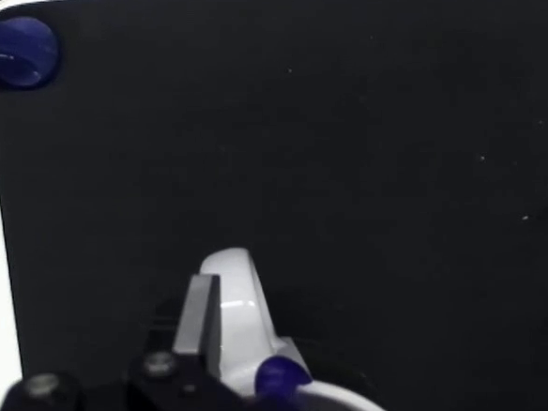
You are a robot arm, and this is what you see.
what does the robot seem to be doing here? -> it seems to be grabbing or handling a white object over a black surface.
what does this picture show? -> a close-up of a dark gripper beside a white object with a blue part, over a black surface.
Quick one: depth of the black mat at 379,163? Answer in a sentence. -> The camera is 28.0 cm from the black mat at 379,163.
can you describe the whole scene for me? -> a dark, nearly black surface with a few pale specks fills most of the view. at the bottom, part of a dark gripper with metal screws sits next to a glossy white object with a rounded dark blue part by it. another round blue thing is partly visible in the top left corner, and there's a strip of white along the left edge.
